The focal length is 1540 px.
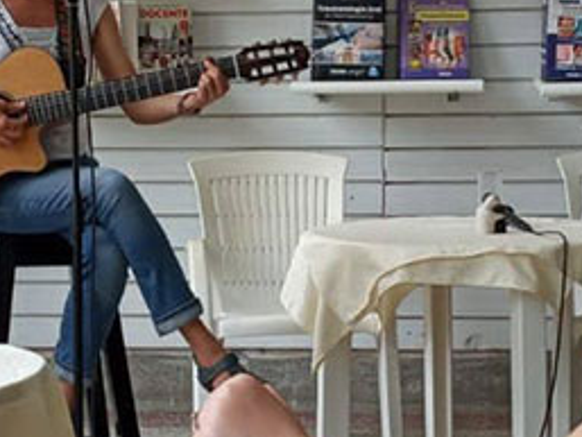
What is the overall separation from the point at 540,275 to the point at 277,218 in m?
1.34

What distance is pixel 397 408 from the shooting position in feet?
15.4

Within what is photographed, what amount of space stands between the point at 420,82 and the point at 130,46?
3.38 feet

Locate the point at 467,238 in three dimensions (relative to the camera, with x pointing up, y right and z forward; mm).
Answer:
(-55, 480, 4187)

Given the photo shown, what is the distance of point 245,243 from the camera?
16.7 ft

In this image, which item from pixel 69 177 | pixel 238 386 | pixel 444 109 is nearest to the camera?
pixel 238 386

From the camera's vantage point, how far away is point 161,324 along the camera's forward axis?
3.73 m

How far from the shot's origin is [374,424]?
5304 millimetres

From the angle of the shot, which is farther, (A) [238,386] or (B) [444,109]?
(B) [444,109]

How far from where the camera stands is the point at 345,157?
544cm

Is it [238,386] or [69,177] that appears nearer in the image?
[238,386]

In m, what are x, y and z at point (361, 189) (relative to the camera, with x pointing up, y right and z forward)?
(0.11, 0.26, 5.62)

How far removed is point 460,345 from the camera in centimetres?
559

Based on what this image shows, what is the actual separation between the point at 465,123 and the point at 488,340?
0.79m

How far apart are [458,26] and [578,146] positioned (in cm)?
62

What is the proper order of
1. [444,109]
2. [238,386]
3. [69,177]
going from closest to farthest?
[238,386], [69,177], [444,109]

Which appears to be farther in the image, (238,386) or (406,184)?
(406,184)

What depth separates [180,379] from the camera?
5.62 m

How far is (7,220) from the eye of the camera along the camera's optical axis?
3.84 metres

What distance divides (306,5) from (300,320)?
1664 millimetres

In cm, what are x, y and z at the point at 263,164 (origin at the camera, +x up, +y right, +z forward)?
(18, -9, 517)

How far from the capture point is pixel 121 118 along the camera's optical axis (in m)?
5.64

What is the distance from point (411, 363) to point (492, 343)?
31cm
